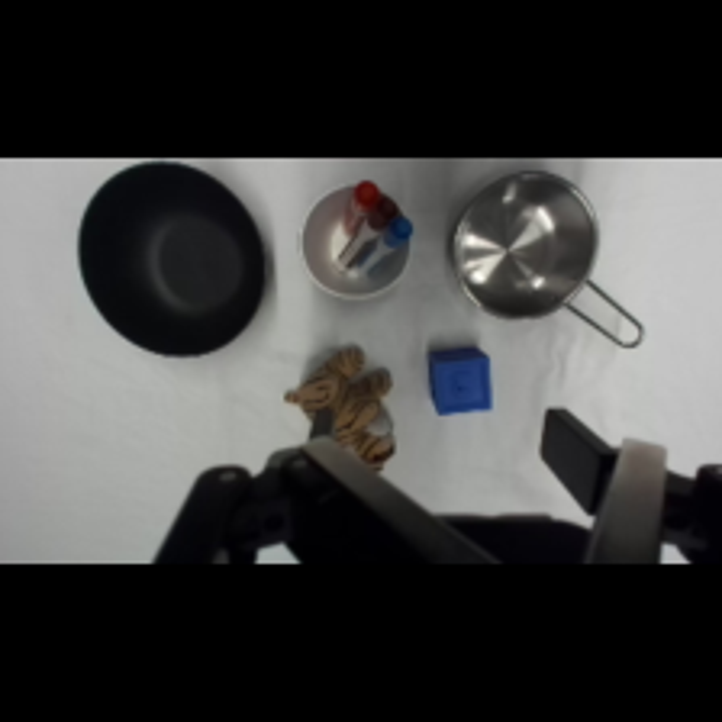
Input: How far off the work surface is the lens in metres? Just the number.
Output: 0.442
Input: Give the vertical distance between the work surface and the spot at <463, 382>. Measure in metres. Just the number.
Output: 0.055
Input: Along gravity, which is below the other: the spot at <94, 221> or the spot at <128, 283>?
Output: spot at <128, 283>
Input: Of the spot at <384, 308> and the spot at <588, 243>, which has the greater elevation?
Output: spot at <588, 243>
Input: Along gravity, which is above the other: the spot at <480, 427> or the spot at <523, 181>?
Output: spot at <523, 181>
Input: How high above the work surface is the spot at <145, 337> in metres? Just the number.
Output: 0.046
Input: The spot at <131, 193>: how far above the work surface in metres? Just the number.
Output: 0.034
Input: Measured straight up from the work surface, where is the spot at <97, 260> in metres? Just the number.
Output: 0.042
